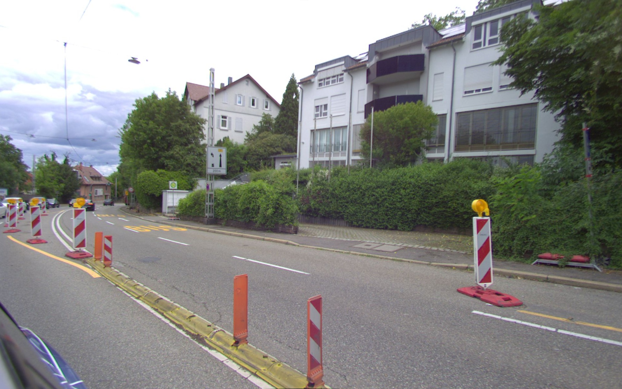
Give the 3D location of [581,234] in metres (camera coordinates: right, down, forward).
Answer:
(6.20, 0.89, 7.28)

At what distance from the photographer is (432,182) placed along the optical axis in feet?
47.3

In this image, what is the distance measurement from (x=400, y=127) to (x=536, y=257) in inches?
440

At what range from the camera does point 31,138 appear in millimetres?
36572

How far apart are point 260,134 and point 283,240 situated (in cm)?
3525

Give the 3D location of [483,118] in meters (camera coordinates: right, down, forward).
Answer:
(11.13, -4.56, 20.27)

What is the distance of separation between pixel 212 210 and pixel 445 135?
18314 millimetres

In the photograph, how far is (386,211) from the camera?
15913 millimetres

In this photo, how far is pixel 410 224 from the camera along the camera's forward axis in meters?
15.5

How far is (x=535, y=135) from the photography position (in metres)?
18.4

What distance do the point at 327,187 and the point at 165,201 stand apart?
1794cm

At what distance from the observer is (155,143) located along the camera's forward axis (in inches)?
1334

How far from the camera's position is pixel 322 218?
19697 millimetres

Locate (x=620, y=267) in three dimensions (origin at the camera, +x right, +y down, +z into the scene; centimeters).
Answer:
(639, 146, 657)

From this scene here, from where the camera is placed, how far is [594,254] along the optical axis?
6.93 meters

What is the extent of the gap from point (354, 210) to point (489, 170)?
6.57 metres

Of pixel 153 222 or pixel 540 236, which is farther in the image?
pixel 153 222

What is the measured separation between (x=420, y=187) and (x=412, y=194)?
16.3 inches

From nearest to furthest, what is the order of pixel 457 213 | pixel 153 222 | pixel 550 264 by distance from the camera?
pixel 550 264
pixel 457 213
pixel 153 222

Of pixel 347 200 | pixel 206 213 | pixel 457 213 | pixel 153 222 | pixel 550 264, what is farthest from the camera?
pixel 153 222

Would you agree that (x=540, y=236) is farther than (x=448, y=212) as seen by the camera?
No

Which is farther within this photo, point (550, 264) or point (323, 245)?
point (323, 245)

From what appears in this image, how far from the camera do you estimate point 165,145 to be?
1454 inches
